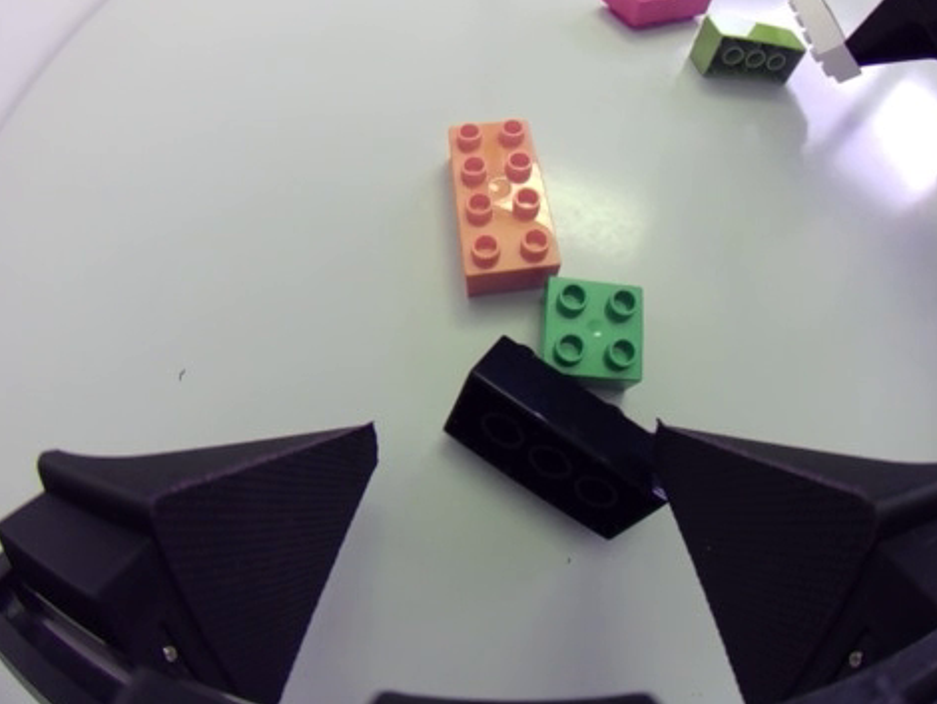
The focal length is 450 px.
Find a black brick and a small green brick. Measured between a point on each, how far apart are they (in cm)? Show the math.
Black brick: at (553, 463), depth ≈ 12.0 cm
Small green brick: at (595, 326), depth ≈ 13.8 cm
Gap across the image ≈ 4.0 cm
Depth gap = 13.8 - 12.0 = 1.8 cm
Distance = √(gap across the image² + depth gap²) = √(4.0² + 1.8²) = 4.4 cm
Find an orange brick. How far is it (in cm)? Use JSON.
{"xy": [503, 204], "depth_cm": 15.2}
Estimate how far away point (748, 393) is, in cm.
15.3
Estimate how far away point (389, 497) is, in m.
0.138
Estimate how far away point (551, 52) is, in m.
0.201
